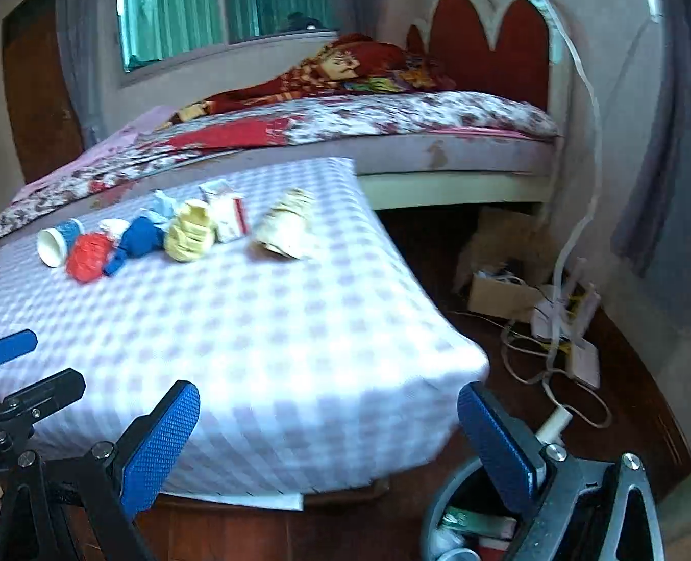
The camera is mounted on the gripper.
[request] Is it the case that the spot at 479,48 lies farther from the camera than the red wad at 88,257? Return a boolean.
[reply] true
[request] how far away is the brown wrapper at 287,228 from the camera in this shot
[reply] 30.4 cm
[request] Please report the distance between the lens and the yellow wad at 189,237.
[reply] 30.0 cm
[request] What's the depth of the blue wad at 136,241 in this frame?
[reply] 33.1 cm
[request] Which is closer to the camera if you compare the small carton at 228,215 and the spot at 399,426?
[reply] the spot at 399,426
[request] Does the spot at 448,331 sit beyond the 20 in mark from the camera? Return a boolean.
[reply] false
